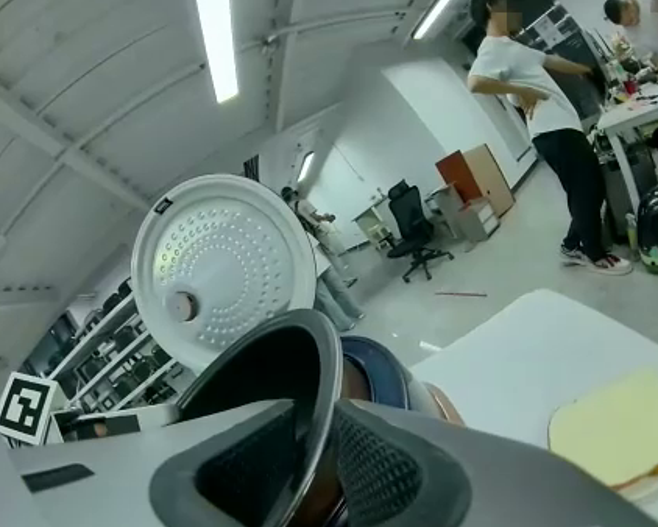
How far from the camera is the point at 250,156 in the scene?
119.16 inches

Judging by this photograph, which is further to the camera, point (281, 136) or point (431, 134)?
point (281, 136)

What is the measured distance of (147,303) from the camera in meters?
0.283

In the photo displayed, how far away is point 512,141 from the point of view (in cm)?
294.6

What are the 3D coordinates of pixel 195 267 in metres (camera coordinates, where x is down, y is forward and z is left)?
(0.003, 0.291, 0.180)

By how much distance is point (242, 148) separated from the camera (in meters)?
2.949

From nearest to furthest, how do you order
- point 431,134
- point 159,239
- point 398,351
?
point 159,239 → point 398,351 → point 431,134

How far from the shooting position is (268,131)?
3.057 m

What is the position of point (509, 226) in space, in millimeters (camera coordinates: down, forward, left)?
(-429, 2274, -1982)

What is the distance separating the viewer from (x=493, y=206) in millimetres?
2529

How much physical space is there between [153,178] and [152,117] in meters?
0.924

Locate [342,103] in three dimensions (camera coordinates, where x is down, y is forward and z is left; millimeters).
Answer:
(-2538, 3395, -236)

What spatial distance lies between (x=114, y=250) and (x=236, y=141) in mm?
2192

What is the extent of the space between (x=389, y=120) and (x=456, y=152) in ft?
3.388

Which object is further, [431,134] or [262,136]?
[262,136]

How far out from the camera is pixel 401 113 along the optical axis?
108.27 inches

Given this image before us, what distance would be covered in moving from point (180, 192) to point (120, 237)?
128.51 inches

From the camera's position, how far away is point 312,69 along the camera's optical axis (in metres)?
2.521

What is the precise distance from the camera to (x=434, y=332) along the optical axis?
1709mm

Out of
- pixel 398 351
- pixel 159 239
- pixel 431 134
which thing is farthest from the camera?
pixel 431 134

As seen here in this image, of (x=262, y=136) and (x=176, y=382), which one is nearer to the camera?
(x=176, y=382)

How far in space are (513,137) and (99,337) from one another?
644.7 centimetres

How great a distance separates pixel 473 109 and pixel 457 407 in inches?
155.26
